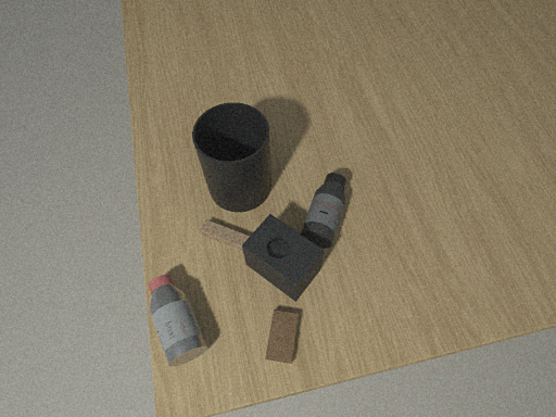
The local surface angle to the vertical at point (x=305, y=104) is 90°.
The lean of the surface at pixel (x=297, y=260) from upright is 90°.
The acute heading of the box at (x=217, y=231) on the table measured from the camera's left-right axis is 23°.
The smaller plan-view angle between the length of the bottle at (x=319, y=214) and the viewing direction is 21°.
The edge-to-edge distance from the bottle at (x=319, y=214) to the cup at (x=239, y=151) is 65 millimeters.
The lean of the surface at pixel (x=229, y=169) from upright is 0°.
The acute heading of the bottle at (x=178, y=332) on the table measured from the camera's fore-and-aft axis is 25°.
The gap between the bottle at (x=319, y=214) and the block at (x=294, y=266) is 15 millimeters.
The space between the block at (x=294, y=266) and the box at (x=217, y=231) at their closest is 7 millimeters.
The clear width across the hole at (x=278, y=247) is 27 millimeters.
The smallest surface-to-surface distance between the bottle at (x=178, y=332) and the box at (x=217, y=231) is 74 millimeters.
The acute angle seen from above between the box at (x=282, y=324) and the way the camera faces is 11°.
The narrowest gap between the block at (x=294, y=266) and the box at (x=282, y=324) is 17 millimeters.
